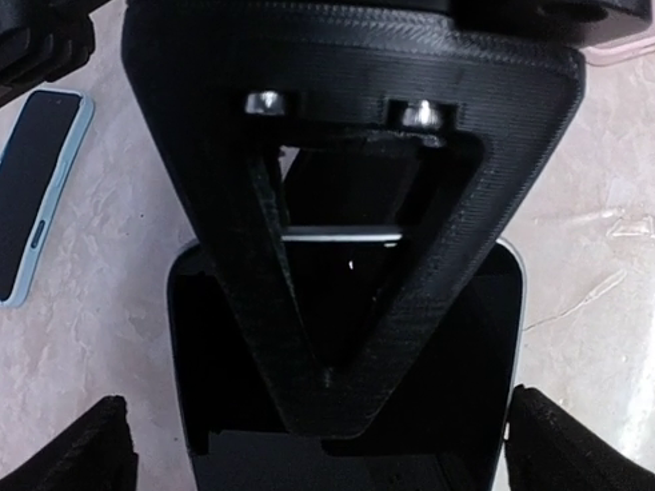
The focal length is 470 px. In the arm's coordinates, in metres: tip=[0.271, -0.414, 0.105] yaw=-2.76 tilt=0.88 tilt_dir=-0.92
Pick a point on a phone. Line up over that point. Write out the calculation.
Phone: pixel (52, 123)
Spot straight below the gripper: (319, 423)
Error right in the image ≈ -0.210 m
Error up in the image ≈ 0.164 m
Image right, in the arm's axes = (cos(yaw), sin(yaw)) = (cos(-2.76), sin(-2.76)) = (-0.928, -0.372)
Image up, in the arm's axes = (-sin(yaw), cos(yaw)) = (0.372, -0.928)
Move = error right · image right + error up · image up = -0.210 · (-0.928, -0.372) + 0.164 · (0.372, -0.928) = (0.256, -0.074) m
New position = tip + move = (0.271, -0.414) + (0.256, -0.074) = (0.527, -0.488) m
Length of the move = √(0.256² + (-0.074)²) = 0.266 m
Lined up already (within 0.02 m)? 0.266 ≥ 0.02, so no
